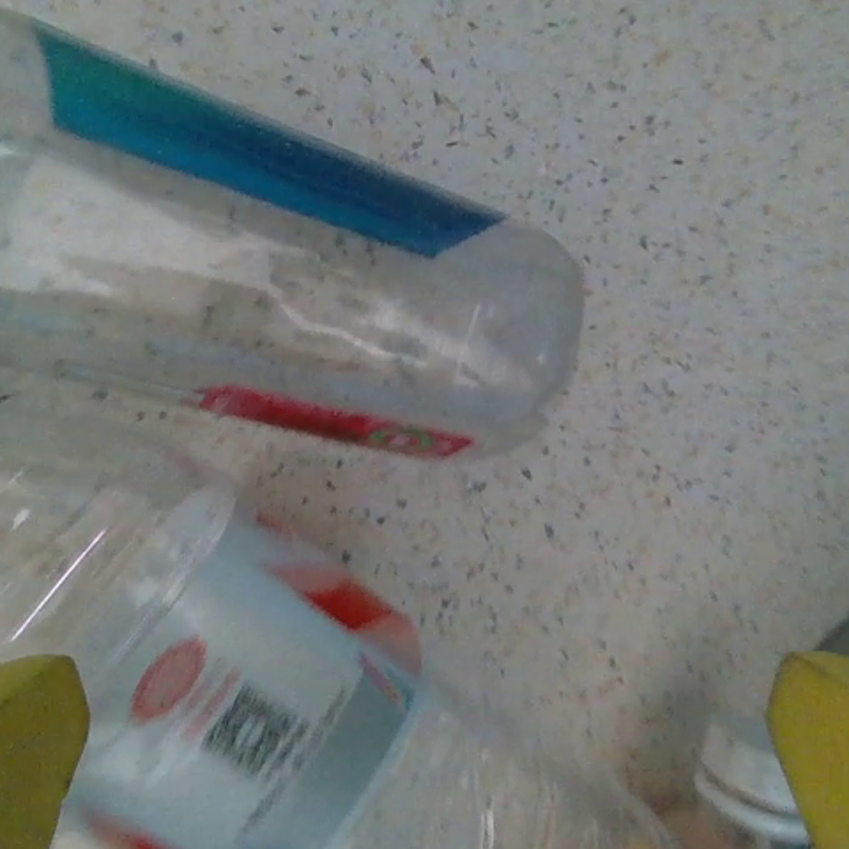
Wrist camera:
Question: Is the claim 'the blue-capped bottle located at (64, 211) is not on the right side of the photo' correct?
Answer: yes

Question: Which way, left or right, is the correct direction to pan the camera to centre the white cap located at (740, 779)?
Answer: right

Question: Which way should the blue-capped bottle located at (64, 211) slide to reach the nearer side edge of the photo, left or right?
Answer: left

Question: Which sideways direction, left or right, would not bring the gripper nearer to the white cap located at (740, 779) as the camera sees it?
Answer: left

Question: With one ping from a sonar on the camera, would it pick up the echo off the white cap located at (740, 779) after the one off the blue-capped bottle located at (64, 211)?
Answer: yes

